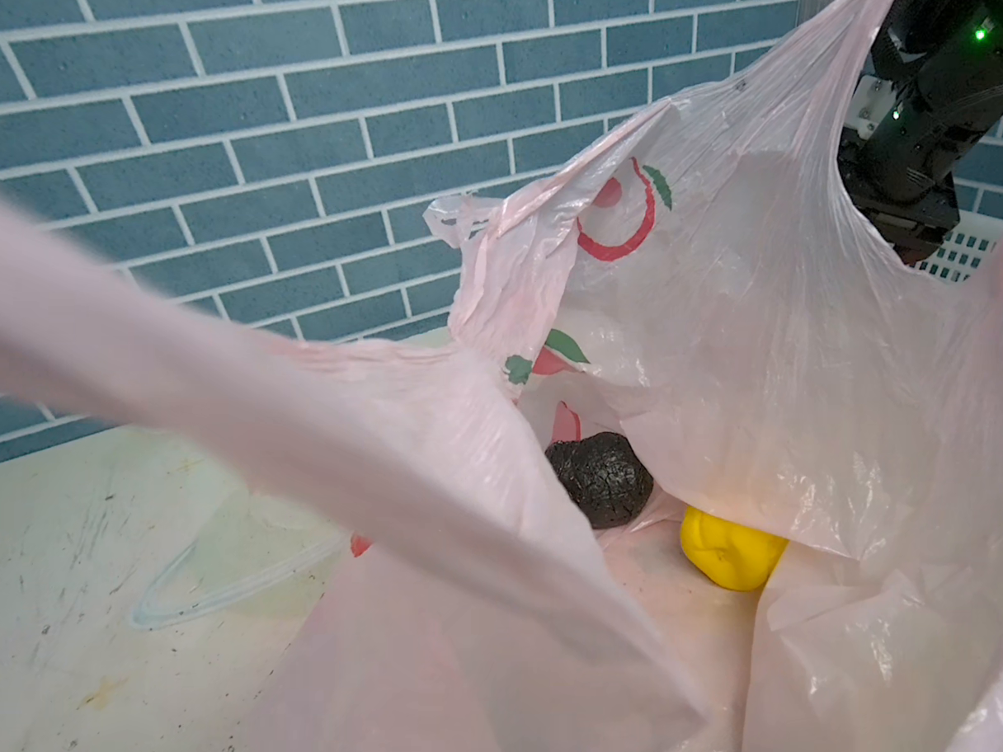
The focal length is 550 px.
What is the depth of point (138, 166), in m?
0.507
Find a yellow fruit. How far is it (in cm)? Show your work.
Location: (731, 552)
Edges: (680, 538), (772, 570)
Size in pixels = sqrt((772 - 680)**2 + (570 - 538)**2) = 97 px
Physical size ~ 5.3 cm
Depth = focal length * physical size / size in pixels = 550 * 5.3 / 97 = 30.1 cm
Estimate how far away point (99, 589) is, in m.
0.398
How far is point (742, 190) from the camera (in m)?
0.235
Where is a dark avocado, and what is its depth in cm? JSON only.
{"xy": [598, 479], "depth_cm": 34.2}
